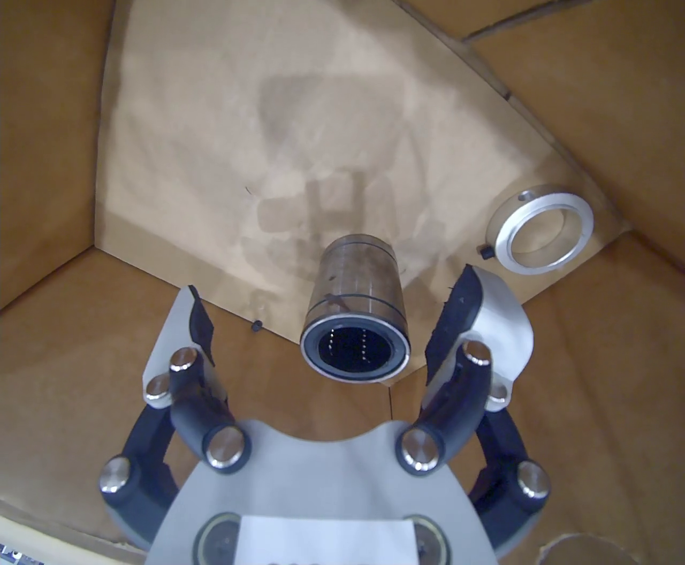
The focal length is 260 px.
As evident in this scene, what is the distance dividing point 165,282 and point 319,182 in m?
0.147

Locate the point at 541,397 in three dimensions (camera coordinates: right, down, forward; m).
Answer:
(0.123, 0.072, 0.138)

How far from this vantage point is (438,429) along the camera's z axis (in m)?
0.062

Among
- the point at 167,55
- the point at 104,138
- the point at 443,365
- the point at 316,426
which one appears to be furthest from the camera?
the point at 316,426

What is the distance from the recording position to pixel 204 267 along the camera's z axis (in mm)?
186

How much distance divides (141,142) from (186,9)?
0.070 metres

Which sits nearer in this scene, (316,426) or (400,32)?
(400,32)

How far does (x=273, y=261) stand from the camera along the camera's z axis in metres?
0.176

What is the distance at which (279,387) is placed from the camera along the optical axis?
0.622 feet

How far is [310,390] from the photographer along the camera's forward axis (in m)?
0.203

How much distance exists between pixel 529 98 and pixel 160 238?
220 millimetres

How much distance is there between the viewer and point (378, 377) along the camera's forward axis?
0.130m

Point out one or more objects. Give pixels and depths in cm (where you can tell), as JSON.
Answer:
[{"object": "upright metal cylinder", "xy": [353, 305], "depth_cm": 11.4}, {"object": "silver ring collar", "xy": [540, 228]}]

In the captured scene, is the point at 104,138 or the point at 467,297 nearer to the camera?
the point at 467,297

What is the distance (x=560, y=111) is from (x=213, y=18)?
0.475ft

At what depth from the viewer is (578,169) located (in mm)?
117

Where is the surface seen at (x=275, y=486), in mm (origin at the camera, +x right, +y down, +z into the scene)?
(-11, 44, 51)

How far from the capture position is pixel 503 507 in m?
0.057
